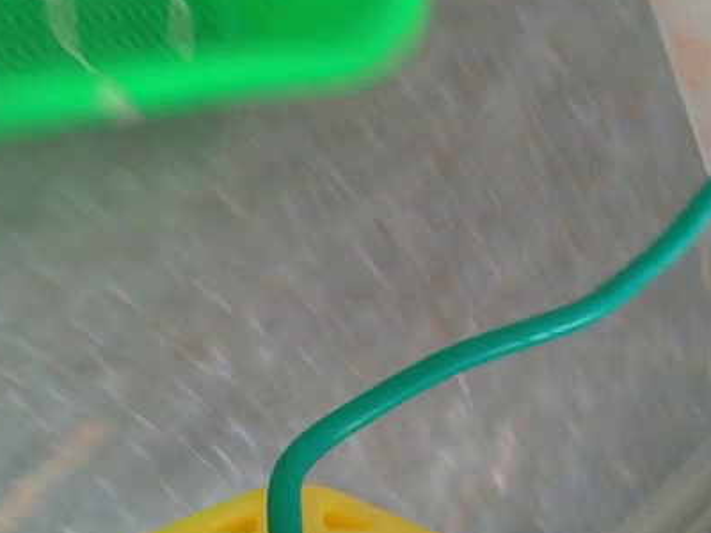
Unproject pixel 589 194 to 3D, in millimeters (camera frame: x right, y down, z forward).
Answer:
(157, -49, 494)

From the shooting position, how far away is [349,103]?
0.375m

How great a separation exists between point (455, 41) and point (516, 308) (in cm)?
16.7

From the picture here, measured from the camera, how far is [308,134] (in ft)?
1.161

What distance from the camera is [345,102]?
0.373 metres

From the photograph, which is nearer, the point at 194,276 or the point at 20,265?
the point at 20,265

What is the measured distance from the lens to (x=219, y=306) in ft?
1.010

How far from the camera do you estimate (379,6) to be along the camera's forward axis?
0.270 m

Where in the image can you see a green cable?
[519, 338]

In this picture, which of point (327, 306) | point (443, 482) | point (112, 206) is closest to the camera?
point (112, 206)

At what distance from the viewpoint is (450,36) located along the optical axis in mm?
434

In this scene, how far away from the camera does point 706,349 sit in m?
0.552

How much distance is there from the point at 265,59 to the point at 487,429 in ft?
0.834

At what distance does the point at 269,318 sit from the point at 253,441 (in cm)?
5.6

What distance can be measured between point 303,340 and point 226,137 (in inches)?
4.02

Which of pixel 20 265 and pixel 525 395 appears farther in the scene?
pixel 525 395

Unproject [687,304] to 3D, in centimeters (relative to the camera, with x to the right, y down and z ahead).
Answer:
(24.4, 2.8, 54.5)

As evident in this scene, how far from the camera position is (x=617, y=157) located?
52.4 cm
